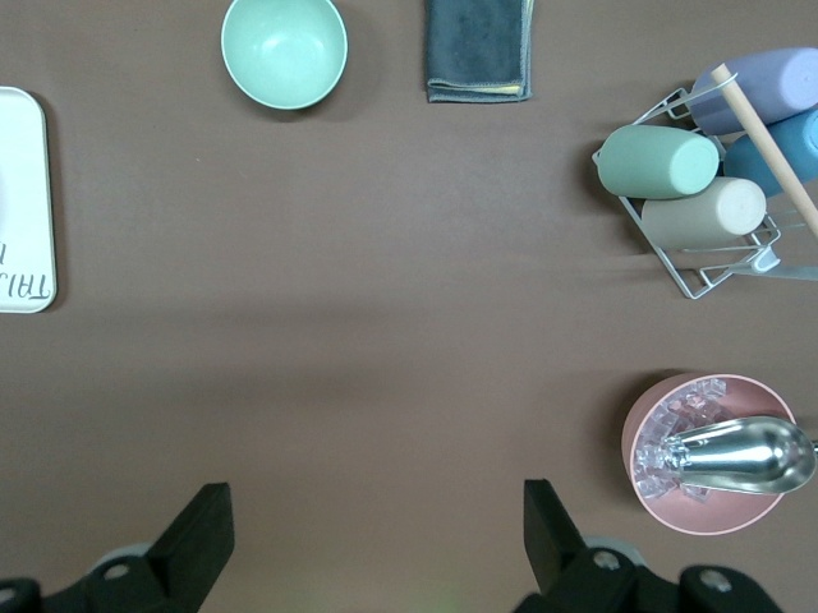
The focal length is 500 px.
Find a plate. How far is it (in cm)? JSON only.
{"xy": [27, 235], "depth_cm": 60.2}
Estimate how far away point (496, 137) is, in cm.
60.1
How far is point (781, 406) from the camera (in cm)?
57.0
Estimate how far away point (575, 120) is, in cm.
60.0
